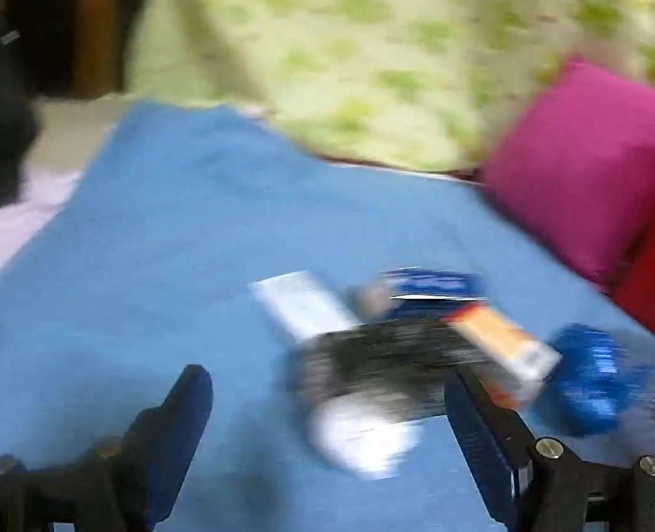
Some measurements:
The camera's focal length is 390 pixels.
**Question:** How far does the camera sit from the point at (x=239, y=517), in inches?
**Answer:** about 6.9 in

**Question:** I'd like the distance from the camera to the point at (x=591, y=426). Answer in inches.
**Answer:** about 8.8 in

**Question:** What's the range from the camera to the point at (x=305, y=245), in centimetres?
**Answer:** about 42.2 cm

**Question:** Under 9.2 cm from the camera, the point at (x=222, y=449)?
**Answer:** no

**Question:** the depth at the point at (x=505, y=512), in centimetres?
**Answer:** about 6.5 cm

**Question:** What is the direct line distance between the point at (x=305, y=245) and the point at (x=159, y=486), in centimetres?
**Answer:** about 36.2 cm

